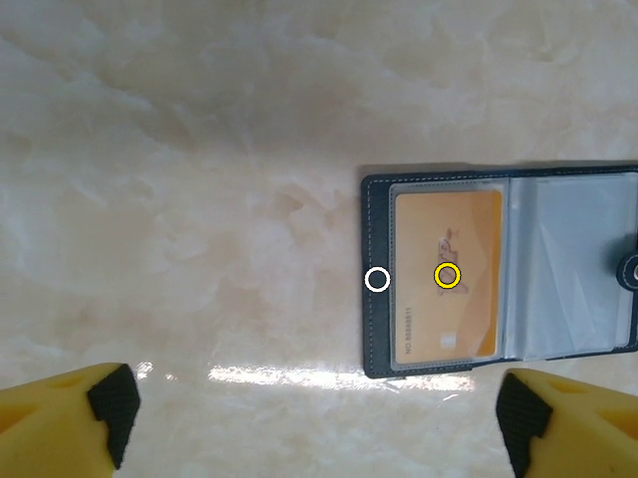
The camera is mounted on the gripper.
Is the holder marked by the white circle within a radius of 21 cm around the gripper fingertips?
Yes
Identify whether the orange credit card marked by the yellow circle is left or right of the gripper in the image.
Right
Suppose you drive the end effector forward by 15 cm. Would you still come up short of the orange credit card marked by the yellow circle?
No
